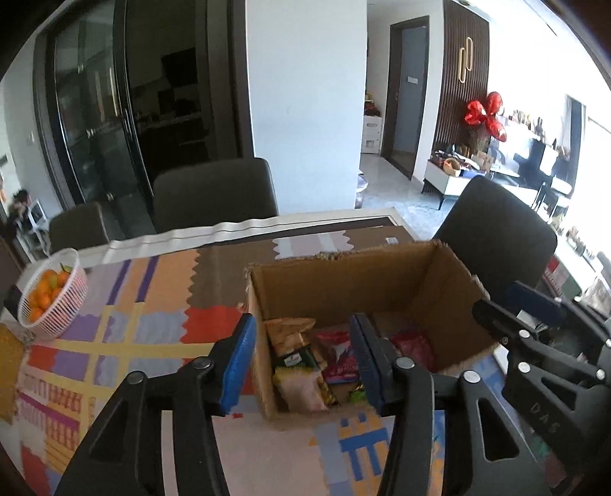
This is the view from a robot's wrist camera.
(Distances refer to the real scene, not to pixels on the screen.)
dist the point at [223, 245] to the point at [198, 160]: 116.4 inches
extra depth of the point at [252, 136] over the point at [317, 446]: 34.0 inches
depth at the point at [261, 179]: 24.5 inches
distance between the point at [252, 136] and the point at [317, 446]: 49.2 inches
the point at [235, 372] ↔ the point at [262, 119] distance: 48.1 inches
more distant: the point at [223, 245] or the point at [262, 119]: the point at [262, 119]
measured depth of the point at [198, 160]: 110.6 inches
